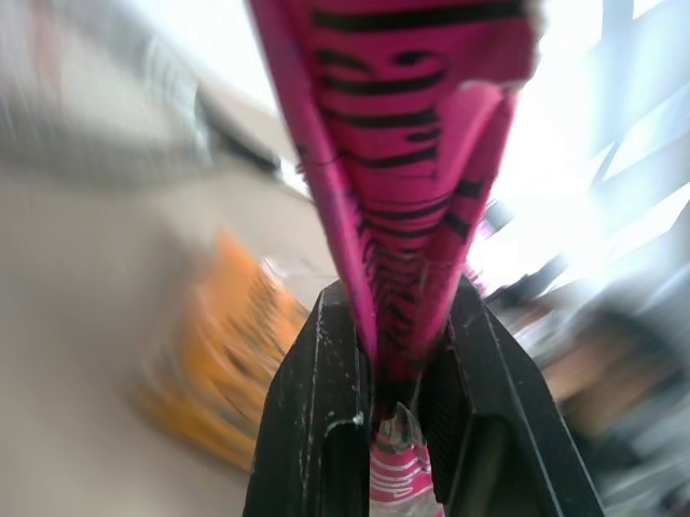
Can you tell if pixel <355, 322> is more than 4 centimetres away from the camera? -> Yes
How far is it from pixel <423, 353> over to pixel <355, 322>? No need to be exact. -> 1 centimetre
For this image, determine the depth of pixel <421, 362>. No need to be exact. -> 7 centimetres
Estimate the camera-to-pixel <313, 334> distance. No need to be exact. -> 7 centimetres
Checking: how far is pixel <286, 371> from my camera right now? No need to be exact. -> 6 centimetres
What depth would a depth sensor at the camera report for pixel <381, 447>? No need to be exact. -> 8 centimetres
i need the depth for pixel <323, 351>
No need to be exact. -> 6 centimetres
